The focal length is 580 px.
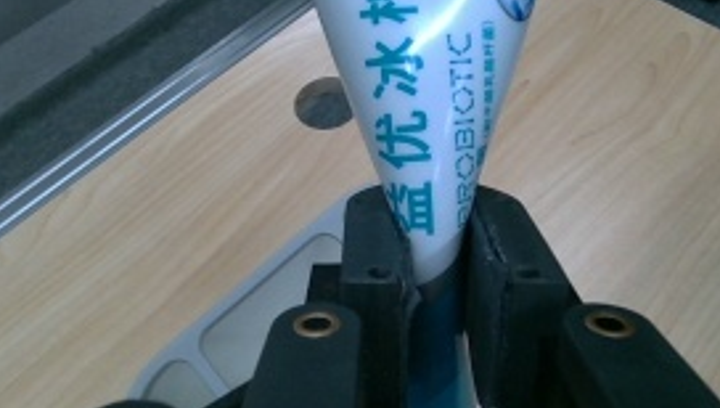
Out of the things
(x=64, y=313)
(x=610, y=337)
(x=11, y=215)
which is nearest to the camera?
(x=610, y=337)

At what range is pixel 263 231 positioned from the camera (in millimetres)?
380

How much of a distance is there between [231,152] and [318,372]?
366mm

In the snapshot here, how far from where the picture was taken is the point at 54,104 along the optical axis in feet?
4.24

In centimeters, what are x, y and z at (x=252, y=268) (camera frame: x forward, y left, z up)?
(36.8, 6.8, -4.1)

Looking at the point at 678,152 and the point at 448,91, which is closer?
the point at 448,91

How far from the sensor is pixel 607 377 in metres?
0.06

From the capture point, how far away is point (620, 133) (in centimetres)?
38.9

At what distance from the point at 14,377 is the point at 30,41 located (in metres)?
1.28

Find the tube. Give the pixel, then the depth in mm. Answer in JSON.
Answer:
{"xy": [419, 70], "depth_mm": 77}

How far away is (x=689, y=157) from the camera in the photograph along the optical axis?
0.38 meters

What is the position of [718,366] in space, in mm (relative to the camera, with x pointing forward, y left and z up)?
(310, -197, -89)

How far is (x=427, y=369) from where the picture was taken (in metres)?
0.10

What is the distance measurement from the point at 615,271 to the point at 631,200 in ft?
0.17

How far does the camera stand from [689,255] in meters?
0.34

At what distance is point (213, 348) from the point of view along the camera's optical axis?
345 mm

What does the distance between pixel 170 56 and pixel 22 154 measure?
0.38 meters

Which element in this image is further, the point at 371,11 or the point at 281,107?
the point at 281,107
